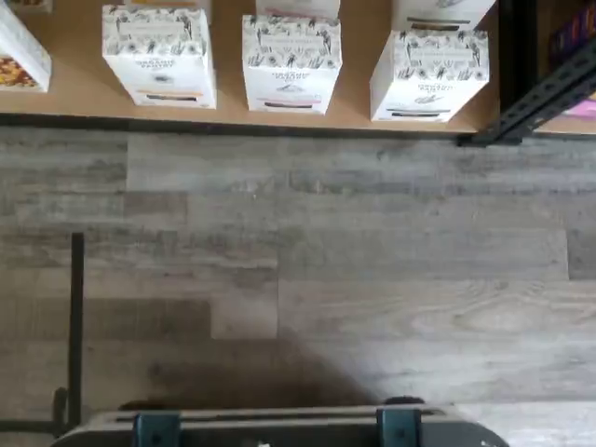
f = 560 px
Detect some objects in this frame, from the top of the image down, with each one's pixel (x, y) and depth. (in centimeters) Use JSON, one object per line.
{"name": "purple box", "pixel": [581, 28], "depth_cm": 75.2}
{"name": "white snack box", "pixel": [160, 56], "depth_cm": 68.4}
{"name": "white snack box", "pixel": [291, 64], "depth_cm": 69.1}
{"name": "white snack box", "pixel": [25, 65], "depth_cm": 77.5}
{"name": "white snack box", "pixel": [418, 75], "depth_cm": 69.7}
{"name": "black metal shelf frame", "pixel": [527, 101], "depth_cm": 75.0}

